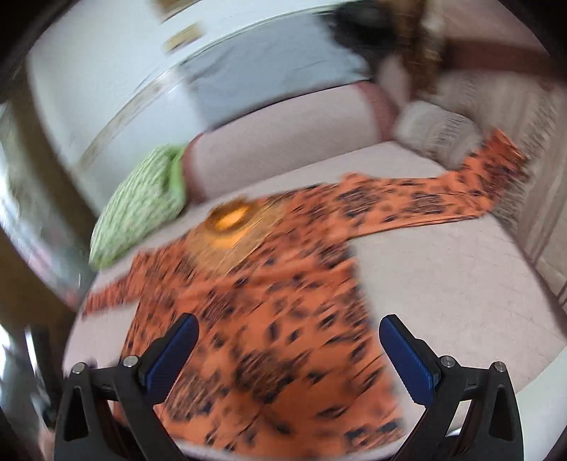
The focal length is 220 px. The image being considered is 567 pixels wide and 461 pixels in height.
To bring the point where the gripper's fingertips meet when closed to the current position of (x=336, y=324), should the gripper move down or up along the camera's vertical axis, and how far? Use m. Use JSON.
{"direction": "down", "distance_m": 0.052}

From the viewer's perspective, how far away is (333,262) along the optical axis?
30.6cm

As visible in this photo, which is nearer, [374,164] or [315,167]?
[374,164]

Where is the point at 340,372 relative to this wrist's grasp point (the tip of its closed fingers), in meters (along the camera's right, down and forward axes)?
(0.055, 0.093, 0.070)

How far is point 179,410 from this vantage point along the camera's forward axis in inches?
8.16

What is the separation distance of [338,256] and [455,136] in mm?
396

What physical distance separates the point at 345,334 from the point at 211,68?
3.133ft

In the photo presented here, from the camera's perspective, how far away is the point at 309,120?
609 millimetres

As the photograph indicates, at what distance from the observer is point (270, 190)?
0.579 metres

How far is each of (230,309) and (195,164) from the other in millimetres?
615

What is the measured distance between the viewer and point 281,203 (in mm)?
487

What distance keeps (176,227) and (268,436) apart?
0.650 m

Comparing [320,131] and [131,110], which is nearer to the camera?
[320,131]

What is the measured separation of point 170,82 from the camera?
2.233 ft

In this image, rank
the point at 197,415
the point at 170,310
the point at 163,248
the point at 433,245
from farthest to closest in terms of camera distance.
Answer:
the point at 163,248 → the point at 170,310 → the point at 433,245 → the point at 197,415

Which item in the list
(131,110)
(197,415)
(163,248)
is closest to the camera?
(197,415)

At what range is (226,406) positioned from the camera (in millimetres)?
204

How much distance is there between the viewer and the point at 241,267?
0.369 metres

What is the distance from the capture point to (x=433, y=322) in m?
0.198

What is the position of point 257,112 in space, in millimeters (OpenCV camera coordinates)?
(-104, -479, 656)

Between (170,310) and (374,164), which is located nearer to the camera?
(170,310)

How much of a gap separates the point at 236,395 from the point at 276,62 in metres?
0.928

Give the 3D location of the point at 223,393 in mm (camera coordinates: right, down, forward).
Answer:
(-77, 176, 217)

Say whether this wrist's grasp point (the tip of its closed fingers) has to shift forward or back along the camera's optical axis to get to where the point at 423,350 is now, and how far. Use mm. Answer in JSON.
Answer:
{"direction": "back", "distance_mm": 56}

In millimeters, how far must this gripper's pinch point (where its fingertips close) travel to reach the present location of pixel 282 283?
189

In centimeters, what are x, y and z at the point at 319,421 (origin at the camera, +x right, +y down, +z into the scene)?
(3.3, 17.4, 16.7)

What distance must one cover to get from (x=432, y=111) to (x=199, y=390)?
77.0 centimetres
